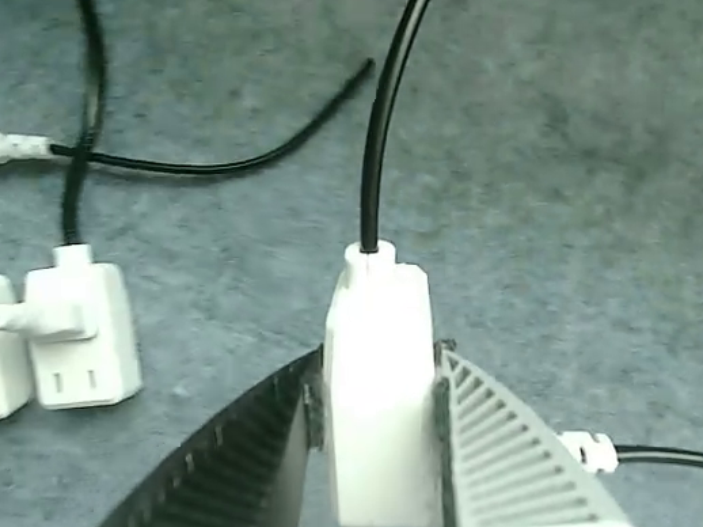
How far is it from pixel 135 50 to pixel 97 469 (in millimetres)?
157

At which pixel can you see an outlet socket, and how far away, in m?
(75, 367), 0.216 m

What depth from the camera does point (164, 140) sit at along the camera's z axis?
0.228 meters

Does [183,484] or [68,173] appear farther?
[68,173]

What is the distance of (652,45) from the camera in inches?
8.21

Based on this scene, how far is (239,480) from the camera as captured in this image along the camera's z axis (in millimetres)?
93

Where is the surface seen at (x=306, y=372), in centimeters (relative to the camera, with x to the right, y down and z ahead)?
(-0.9, 2.2, 12.3)

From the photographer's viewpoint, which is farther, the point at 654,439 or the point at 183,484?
the point at 654,439

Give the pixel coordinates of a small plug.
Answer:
[592, 454]

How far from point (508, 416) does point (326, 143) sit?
141 mm

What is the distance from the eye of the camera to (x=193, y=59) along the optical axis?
22.5 cm

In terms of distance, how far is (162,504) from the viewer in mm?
86

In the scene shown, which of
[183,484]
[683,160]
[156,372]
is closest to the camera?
[183,484]

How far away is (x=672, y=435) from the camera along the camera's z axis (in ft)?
0.706

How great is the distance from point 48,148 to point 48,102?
22 mm

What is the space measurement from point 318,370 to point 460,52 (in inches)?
5.47

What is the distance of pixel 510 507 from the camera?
0.274 ft

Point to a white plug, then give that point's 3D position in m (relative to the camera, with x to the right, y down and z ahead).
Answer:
[379, 397], at (0.005, 0.026, 0.118)

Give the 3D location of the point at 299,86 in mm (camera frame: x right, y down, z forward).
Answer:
(-19, -64, 222)

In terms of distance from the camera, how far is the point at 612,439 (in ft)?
0.712
